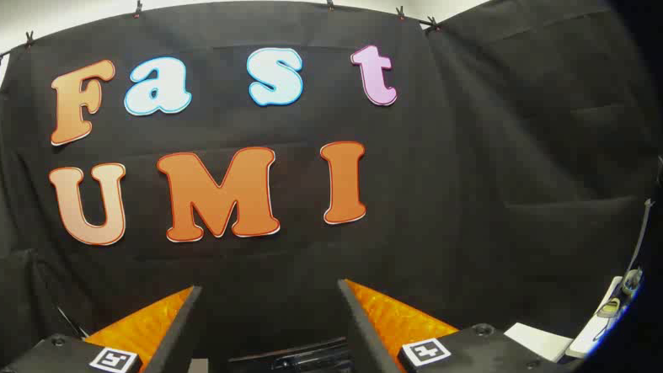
distance from camera to pixel (416, 222): 1098 mm
estimated depth of pixel (366, 13): 1073 mm
pixel (464, 177) → pixel (416, 222) length: 327 mm
